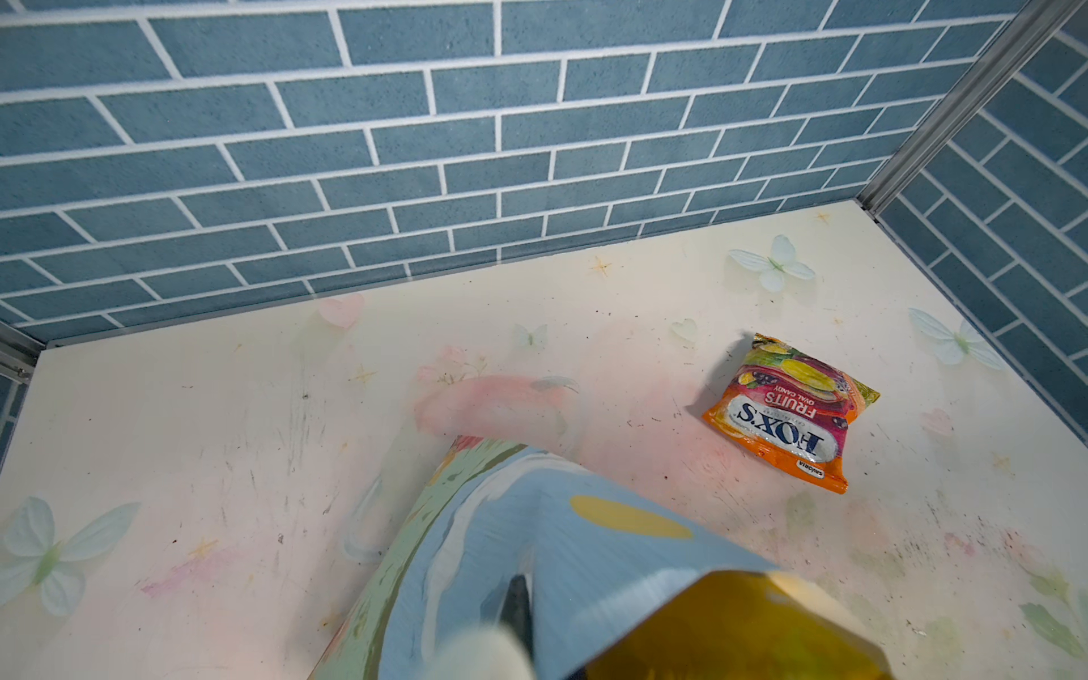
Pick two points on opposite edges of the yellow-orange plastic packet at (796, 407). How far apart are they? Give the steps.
Real size ≈ 12.1 cm
Opposite edges: (769, 462), (820, 361)
Size in pixels = √((820 - 769)² + (462 - 361)²) = 113 px
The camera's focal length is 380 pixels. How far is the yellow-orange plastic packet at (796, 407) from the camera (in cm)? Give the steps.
Depth = focal length · real size / size in pixels = 380 · 12.1 / 113 = 40.7 cm
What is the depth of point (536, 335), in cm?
46.4
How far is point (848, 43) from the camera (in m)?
0.418
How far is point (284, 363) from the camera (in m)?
0.429
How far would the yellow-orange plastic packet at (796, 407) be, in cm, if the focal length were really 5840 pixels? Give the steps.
Depth = focal length · real size / size in pixels = 5840 · 12.1 / 113 = 625.3 cm
